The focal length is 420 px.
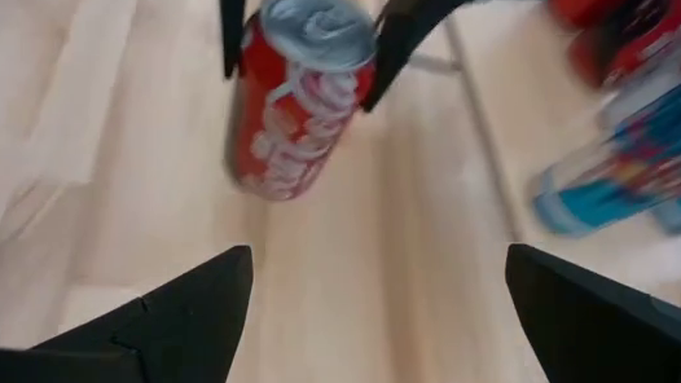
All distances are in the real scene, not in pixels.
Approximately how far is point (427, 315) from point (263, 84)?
11.17 inches

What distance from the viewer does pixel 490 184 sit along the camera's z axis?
1.643 ft

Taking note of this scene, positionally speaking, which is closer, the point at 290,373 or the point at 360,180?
the point at 290,373

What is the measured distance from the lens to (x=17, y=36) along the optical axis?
0.353 meters

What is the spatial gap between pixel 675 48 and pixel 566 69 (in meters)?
0.082

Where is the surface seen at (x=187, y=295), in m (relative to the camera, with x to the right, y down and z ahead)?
(-0.028, 0.019, 0.076)

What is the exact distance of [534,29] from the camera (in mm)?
406

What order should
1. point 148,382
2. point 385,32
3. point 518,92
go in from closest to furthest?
point 148,382, point 385,32, point 518,92

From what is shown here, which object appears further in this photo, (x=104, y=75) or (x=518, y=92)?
(x=104, y=75)

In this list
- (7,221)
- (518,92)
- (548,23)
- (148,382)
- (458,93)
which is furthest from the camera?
(458,93)

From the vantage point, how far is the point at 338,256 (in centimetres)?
37.9

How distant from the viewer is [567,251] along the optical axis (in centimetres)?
28.1

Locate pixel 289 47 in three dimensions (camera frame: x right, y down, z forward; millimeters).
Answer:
(-21, -60, 174)

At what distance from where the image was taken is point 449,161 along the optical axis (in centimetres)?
49.1

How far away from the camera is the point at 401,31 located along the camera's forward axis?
196mm

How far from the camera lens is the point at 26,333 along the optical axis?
0.881ft

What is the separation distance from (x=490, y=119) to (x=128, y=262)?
288 millimetres

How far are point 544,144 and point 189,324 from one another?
1.047 ft

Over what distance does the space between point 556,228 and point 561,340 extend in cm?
21.9

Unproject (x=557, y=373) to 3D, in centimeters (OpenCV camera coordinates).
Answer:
(4.5, 3.8, 8.7)

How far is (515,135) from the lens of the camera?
1.040 ft

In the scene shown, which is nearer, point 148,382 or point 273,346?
point 148,382

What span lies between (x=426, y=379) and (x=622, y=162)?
23.4 centimetres
